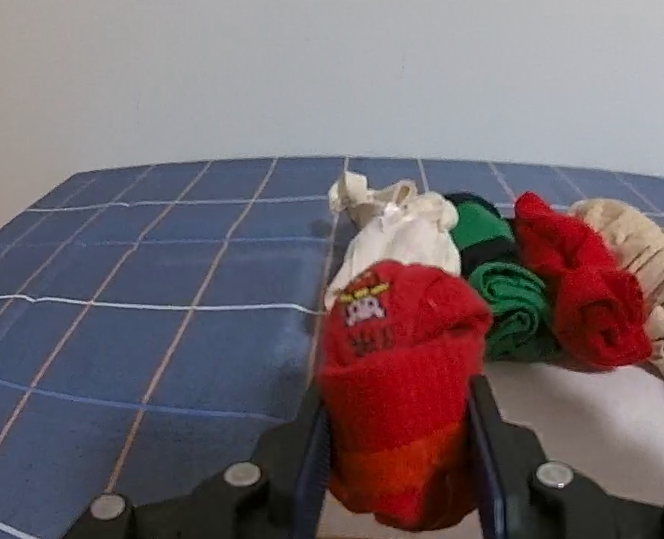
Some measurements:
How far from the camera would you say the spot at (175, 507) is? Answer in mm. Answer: Estimated at 74 mm.
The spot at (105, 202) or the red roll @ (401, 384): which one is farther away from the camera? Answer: I'd go with the spot at (105, 202).
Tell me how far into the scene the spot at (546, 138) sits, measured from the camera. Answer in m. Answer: The camera is 0.455 m from the spot at (546, 138).
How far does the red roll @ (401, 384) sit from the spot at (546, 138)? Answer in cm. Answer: It comes to 45.7 cm.
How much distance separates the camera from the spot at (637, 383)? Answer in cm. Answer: 18.3 cm, roughly.
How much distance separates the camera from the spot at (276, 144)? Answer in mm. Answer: Close to 491 mm.
